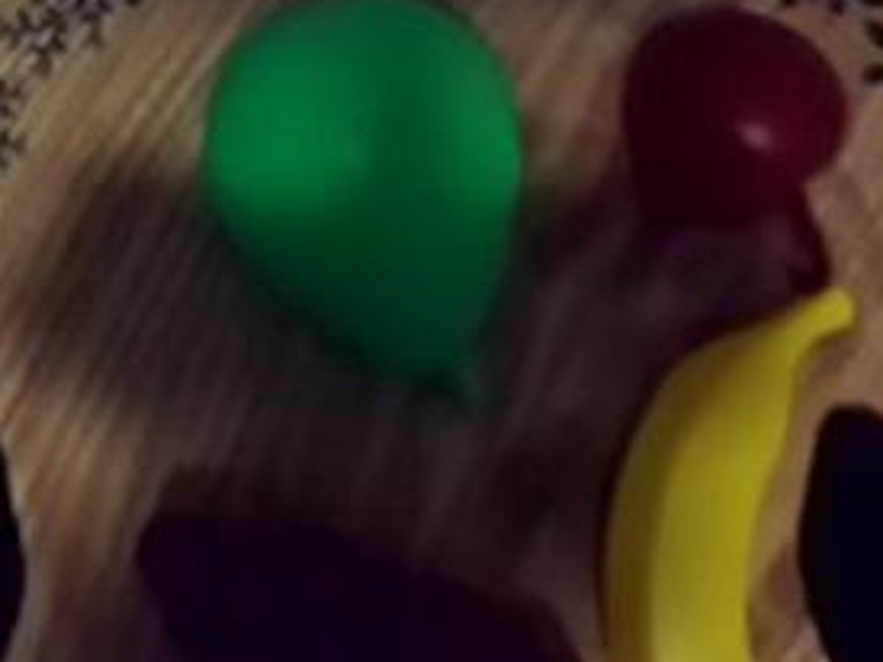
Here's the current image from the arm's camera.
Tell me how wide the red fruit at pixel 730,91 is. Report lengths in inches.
2 inches or so.

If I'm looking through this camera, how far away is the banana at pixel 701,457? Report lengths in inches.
I'd estimate 10 inches.

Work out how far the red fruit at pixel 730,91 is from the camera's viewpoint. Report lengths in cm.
25 centimetres.

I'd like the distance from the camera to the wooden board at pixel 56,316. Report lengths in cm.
The depth is 26 centimetres.

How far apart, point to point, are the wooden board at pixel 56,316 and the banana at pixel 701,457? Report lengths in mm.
Looks like 141 millimetres.

